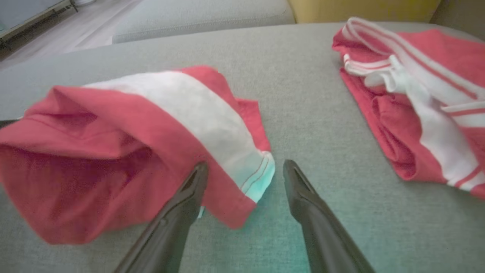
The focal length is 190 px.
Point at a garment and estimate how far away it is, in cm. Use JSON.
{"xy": [103, 148], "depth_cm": 10.2}
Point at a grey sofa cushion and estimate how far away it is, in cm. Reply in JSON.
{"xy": [413, 222], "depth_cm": 12.4}
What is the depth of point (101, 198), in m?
0.12
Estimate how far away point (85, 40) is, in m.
1.53
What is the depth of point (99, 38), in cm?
151.2
